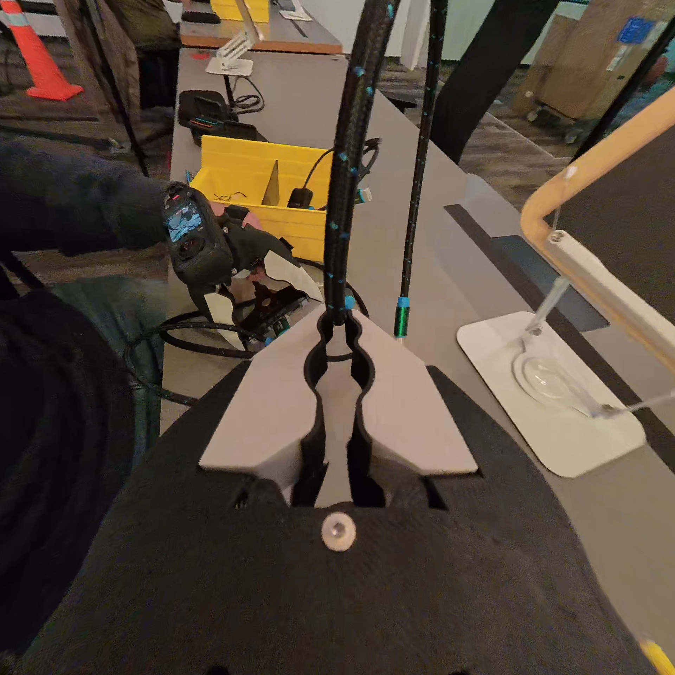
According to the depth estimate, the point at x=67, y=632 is 4 cm from the camera.
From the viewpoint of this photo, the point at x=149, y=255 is 145 cm away.
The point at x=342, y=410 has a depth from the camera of 35 cm.
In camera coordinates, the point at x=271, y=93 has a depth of 101 cm.
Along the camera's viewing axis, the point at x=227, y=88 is 100 cm out.
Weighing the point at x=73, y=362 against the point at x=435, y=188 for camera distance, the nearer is the point at x=73, y=362.
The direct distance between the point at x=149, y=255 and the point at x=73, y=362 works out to 139 cm.
